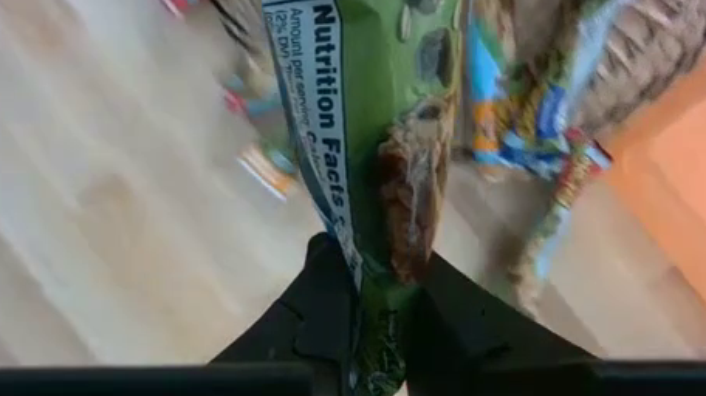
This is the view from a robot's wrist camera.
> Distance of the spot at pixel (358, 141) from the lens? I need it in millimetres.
~74 mm
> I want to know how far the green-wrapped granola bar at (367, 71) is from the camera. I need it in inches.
~2.8 in
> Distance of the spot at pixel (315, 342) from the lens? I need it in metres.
~0.064 m
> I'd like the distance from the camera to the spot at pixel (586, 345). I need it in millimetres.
~335 mm
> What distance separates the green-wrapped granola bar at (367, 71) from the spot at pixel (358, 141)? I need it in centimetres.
~1.0 cm
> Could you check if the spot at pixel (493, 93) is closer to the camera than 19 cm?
No
